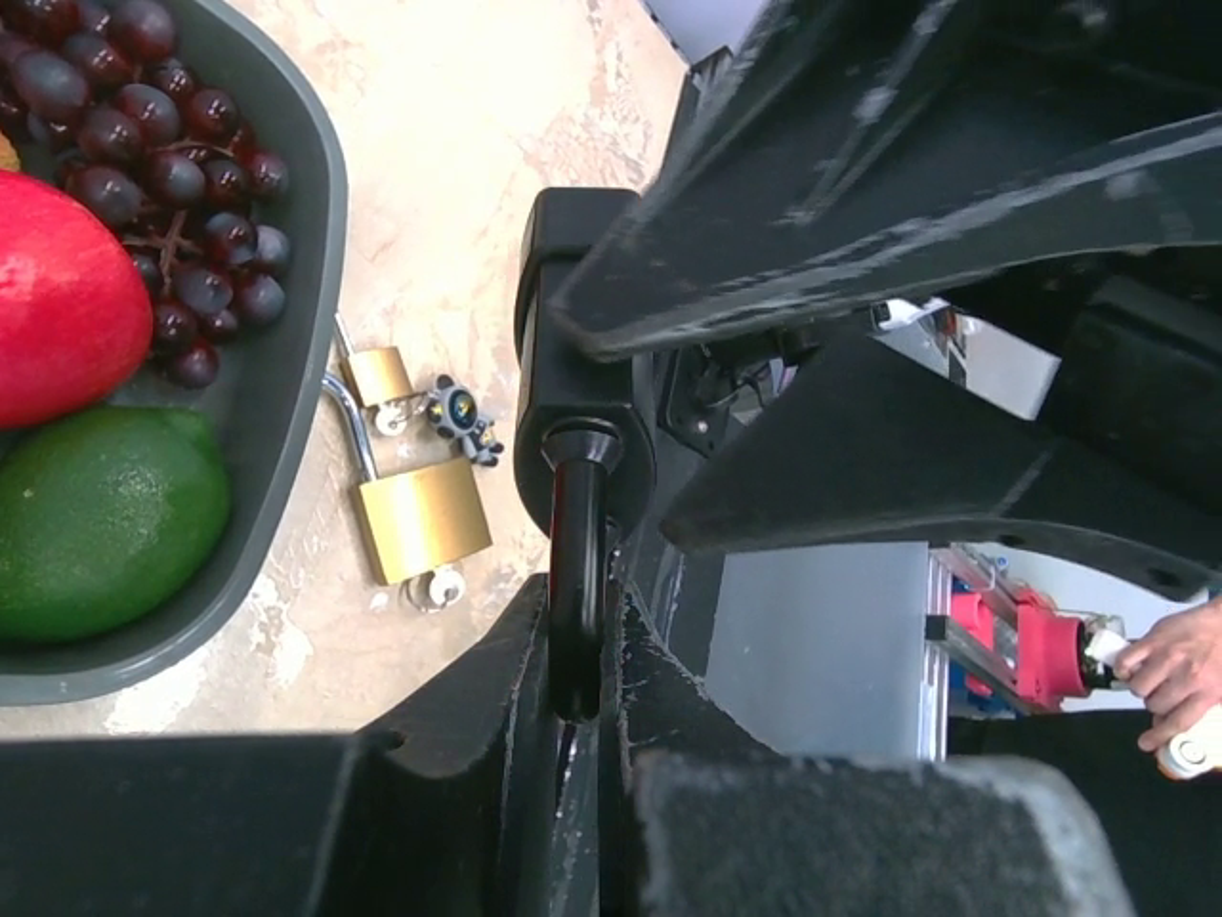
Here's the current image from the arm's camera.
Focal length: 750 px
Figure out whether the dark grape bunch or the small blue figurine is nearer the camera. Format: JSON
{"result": "dark grape bunch"}
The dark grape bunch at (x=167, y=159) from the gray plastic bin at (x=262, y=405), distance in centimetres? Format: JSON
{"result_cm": 9.3}
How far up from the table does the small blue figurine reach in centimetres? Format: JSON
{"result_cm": 2.2}
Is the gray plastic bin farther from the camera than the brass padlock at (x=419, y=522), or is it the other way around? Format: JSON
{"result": "brass padlock"}
